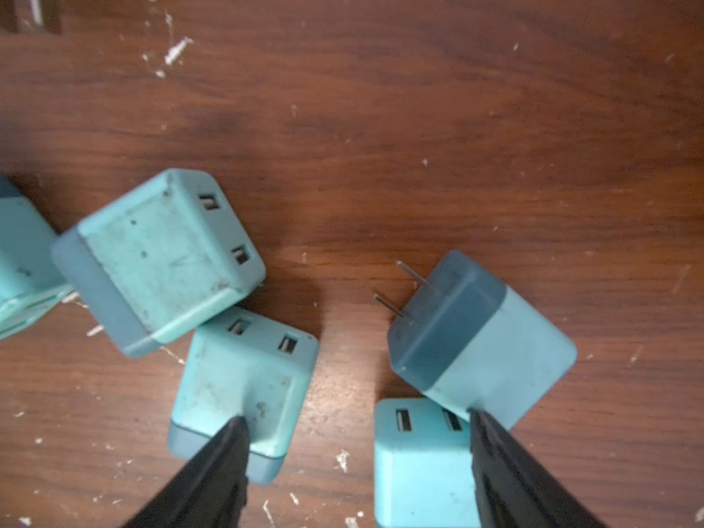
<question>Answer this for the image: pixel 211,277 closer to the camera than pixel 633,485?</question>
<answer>yes</answer>
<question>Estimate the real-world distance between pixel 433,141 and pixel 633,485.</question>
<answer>16.6 centimetres</answer>
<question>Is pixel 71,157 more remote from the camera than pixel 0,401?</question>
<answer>no</answer>
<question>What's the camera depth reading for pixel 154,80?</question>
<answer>9.6 centimetres</answer>
